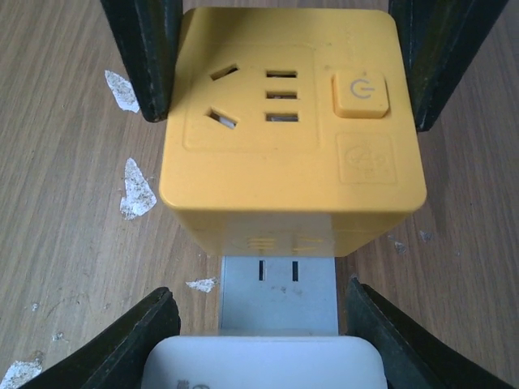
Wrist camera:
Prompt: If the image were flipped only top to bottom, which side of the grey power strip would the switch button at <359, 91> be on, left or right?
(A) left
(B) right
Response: (B) right

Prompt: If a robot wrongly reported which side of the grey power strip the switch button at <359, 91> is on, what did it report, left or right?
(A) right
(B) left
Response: (B) left

